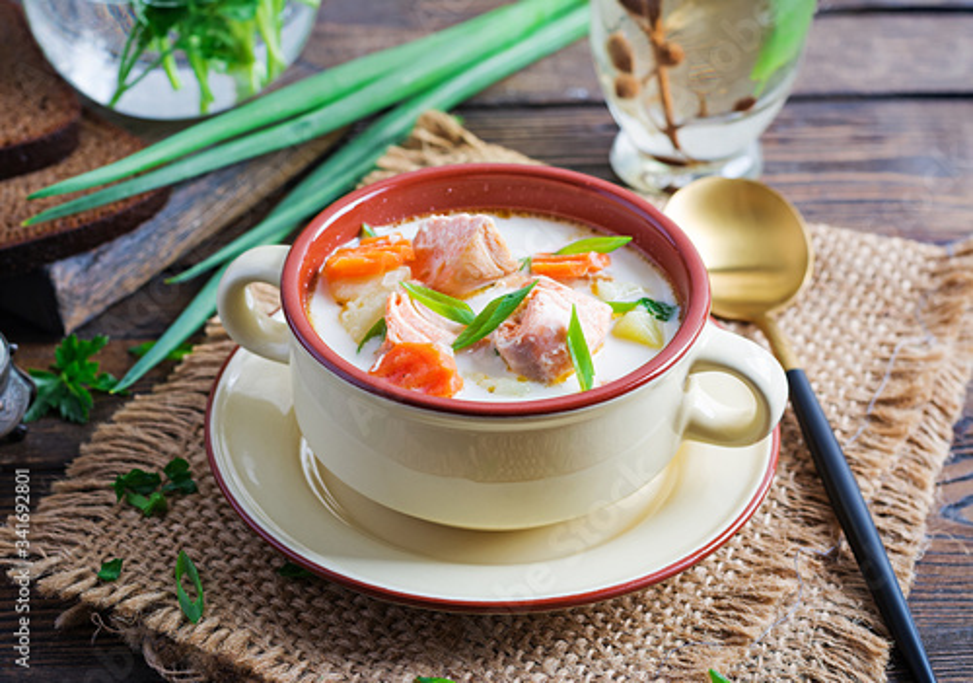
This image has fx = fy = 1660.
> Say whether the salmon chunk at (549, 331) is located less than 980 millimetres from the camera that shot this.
Yes.
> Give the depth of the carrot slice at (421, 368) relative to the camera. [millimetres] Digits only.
457
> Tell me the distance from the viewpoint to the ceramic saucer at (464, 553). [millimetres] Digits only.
472
